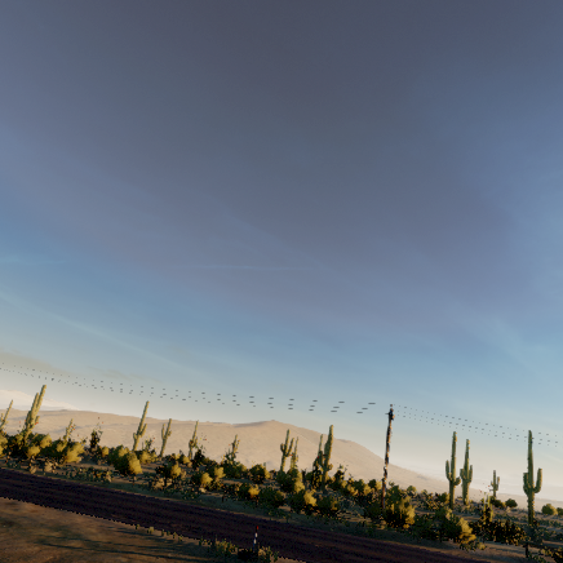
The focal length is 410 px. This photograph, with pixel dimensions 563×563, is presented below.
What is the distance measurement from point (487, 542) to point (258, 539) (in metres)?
18.5

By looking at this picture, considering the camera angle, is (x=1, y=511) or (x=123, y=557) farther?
(x=1, y=511)

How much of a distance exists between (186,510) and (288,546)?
8.66 m

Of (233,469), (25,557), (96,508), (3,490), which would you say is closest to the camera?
(25,557)

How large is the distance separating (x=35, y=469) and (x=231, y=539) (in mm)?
22537

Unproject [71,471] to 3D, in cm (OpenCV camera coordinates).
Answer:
(-1644, 1552, 3299)

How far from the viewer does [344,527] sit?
24.7 meters

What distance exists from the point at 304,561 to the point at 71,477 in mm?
24126

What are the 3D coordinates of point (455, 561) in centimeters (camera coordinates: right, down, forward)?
(876, 1424, 1872)

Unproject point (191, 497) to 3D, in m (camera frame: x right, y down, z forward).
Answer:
(-6.14, 15.42, 28.10)

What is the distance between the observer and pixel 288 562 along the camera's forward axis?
14996 mm

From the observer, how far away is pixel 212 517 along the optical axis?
22.5m

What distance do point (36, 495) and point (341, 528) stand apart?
1718 cm

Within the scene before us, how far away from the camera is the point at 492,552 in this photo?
2212 centimetres

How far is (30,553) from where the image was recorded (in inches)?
513

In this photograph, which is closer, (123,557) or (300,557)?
(123,557)

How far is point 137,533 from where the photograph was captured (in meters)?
16.7

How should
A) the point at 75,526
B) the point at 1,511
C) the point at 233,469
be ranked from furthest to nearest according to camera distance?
the point at 233,469 → the point at 1,511 → the point at 75,526

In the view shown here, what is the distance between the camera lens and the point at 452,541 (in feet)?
80.8

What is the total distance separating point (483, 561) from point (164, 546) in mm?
16526

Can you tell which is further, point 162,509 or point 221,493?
point 221,493

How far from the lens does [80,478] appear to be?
31650 mm

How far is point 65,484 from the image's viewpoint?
2766 cm
